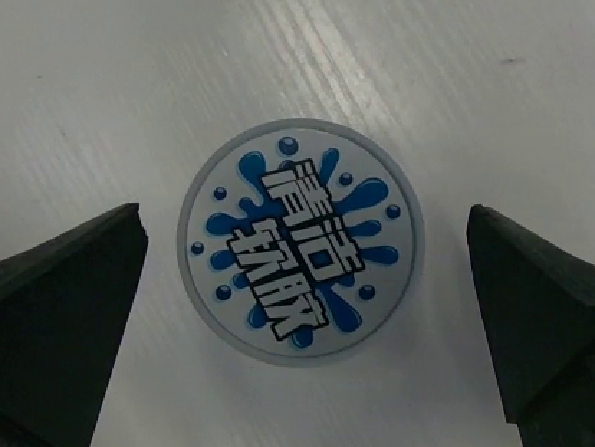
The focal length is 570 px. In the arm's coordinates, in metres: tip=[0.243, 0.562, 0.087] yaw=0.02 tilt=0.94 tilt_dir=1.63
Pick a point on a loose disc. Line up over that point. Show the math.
Loose disc: pixel (301, 240)
Spot straight below the gripper: (304, 219)
Error right in the image ≈ -0.001 m
Error up in the image ≈ -0.005 m
Image right, in the arm's axes = (cos(yaw), sin(yaw)) = (cos(0.02), sin(0.02)) = (1.000, 0.020)
Image up, in the arm's axes = (-sin(yaw), cos(yaw)) = (-0.020, 1.000)
Move = error right × image right + error up × image up = -0.001 × (1.000, 0.020) + (-0.005) × (-0.020, 1.000) = (-0.001, -0.005) m
Target = tip + move = (0.243, 0.562) + (-0.001, -0.005) = (0.242, 0.557) m
Length of the move = √((-0.001)² + (-0.005)²) = 0.005 m
Lined up already (within 0.02 m)? 0.005 < 0.02, so yes
